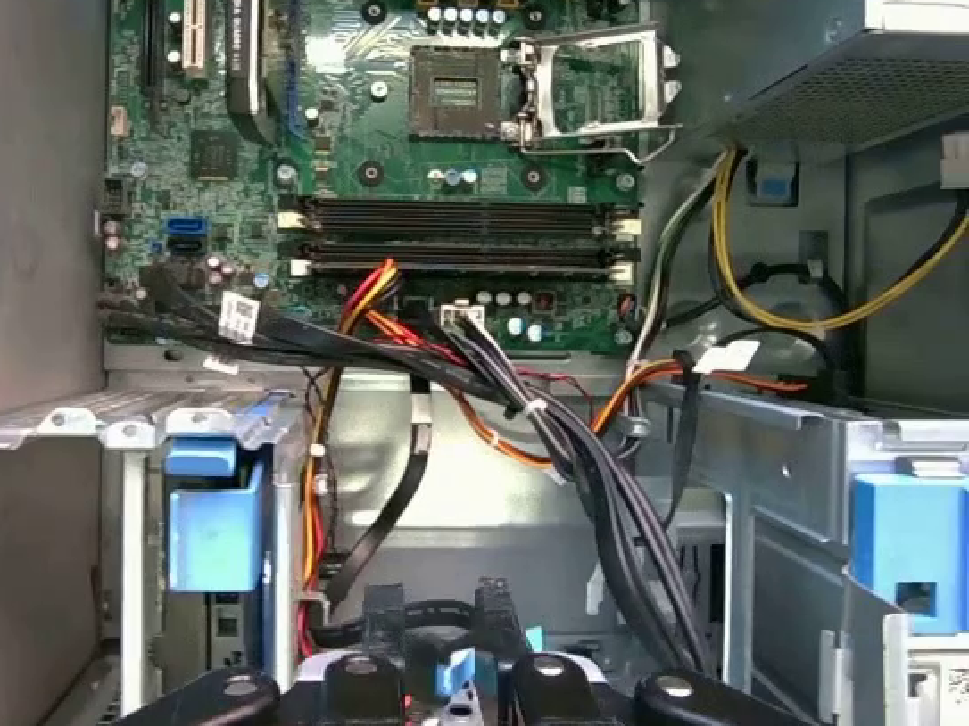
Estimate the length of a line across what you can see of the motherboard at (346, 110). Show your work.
True size ≈ 24.1 cm
Edges: (112, 101), (654, 123)
Size in the image = √((654 − 112)² + (123 − 101)²) = 542 px
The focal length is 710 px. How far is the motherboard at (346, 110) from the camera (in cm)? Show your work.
Depth = focal length × true size ÷ size in the image = 710 × 24.1 ÷ 542 = 31.6 cm
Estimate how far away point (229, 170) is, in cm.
32.1
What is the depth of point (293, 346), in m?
0.26
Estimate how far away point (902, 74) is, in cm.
22.2
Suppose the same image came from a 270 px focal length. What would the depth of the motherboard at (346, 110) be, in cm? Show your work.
Depth = focal length × true size ÷ size in the image = 270 × 24.1 ÷ 542 = 12.0 cm
